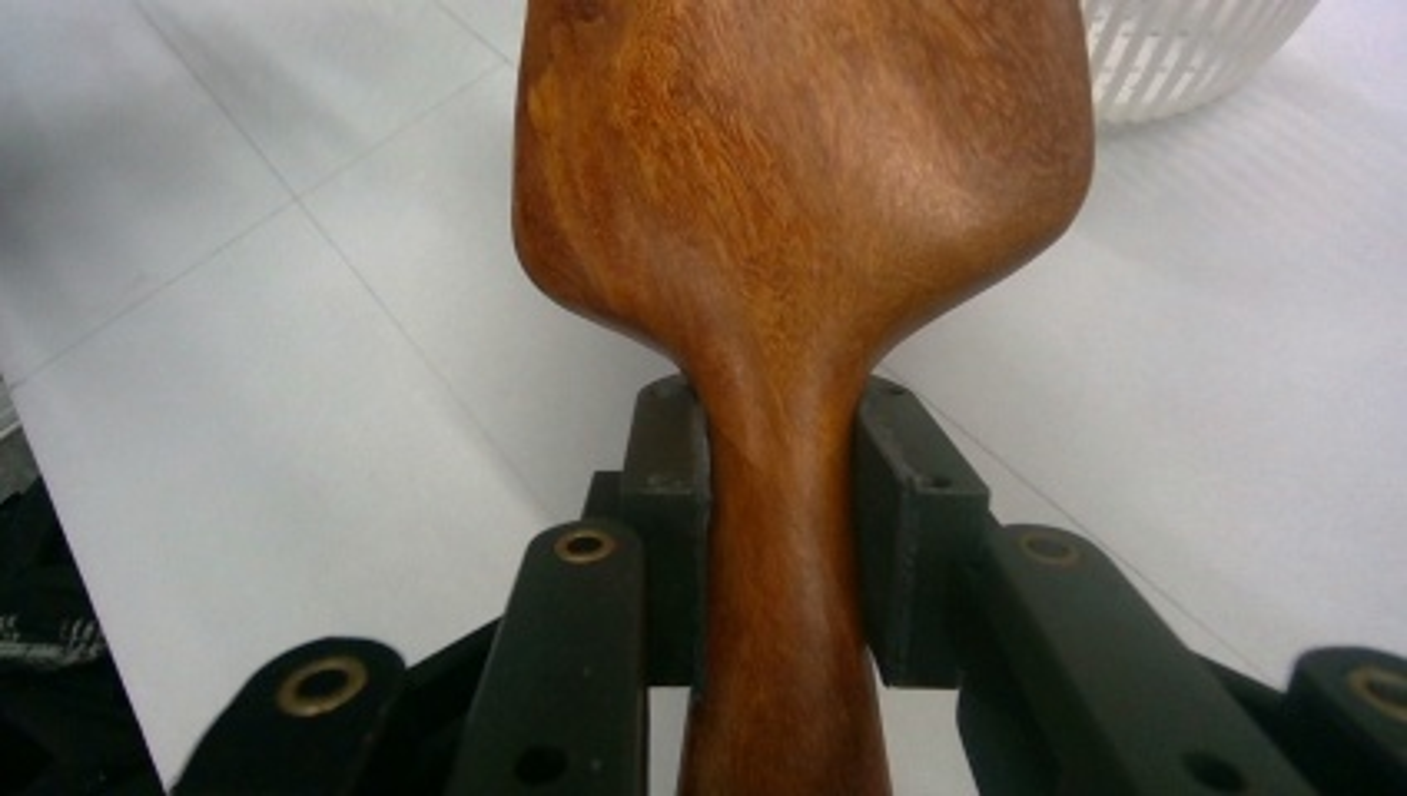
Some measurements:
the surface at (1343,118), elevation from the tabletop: 0.0 centimetres.
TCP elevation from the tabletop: 7.3 centimetres.
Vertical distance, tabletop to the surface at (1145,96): 1.6 centimetres.
